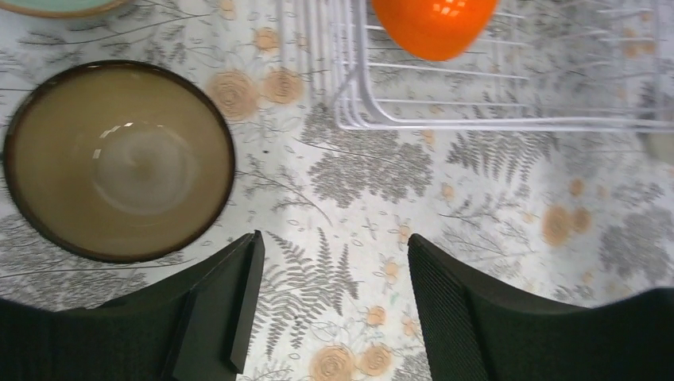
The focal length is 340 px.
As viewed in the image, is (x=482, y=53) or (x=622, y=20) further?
(x=622, y=20)

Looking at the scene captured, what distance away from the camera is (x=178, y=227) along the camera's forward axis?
21.4 cm

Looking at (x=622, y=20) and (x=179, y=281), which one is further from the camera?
(x=622, y=20)

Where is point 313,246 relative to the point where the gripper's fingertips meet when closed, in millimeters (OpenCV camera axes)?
(-19, 25, 135)

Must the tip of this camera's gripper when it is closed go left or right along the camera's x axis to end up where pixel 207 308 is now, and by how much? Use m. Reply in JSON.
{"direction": "left", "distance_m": 0.031}

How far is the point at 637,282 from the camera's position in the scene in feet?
1.413

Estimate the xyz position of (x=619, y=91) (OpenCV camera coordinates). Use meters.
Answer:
(0.353, -0.129, 0.424)

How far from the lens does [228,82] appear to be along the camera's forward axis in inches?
10.35

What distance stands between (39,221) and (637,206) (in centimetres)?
59.6

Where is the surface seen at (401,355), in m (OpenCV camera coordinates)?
(0.058, 0.149, 0.312)

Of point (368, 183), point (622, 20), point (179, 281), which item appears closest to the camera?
point (179, 281)

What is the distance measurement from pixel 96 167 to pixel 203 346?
189 mm

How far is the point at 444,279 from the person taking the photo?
0.095m

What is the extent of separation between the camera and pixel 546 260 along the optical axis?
14.82 inches

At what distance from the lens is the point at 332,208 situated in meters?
0.291

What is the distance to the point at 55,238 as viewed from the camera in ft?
0.576

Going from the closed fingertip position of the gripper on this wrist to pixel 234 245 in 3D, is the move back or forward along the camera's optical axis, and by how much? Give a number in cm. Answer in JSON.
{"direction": "back", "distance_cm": 2.6}

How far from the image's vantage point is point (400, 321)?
31.2 centimetres

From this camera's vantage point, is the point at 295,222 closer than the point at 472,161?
Yes

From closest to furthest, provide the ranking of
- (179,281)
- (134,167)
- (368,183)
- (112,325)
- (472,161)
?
(112,325) → (179,281) → (134,167) → (368,183) → (472,161)

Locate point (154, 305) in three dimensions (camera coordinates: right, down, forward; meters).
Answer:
(-0.038, 0.023, 0.069)

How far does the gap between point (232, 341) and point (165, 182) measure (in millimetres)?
168

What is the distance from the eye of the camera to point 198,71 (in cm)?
25.5

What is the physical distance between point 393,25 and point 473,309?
255 millimetres

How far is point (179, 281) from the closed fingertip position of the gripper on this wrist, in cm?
7.1

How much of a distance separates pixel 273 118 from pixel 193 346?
0.220 meters

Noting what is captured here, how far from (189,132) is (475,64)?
0.926 ft
